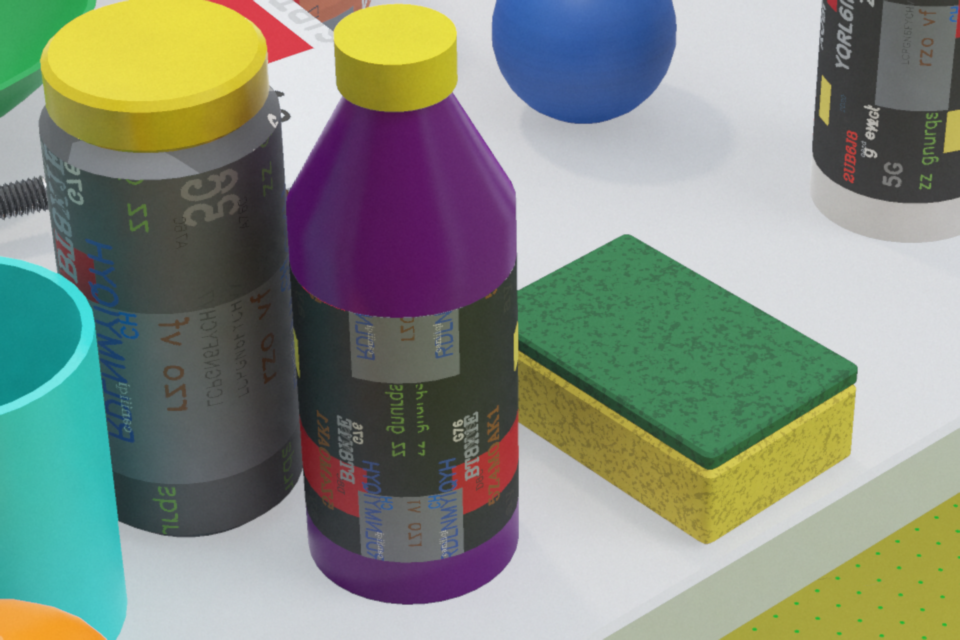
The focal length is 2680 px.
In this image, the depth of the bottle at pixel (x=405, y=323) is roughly 66.3 centimeters.
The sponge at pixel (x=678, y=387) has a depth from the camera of 73.9 centimeters.
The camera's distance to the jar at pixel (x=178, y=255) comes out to 68.0 centimeters.
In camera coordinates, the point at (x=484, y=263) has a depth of 66.3 centimeters.
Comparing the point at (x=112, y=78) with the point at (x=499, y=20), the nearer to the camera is the point at (x=112, y=78).
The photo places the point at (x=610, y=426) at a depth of 74.3 centimeters.
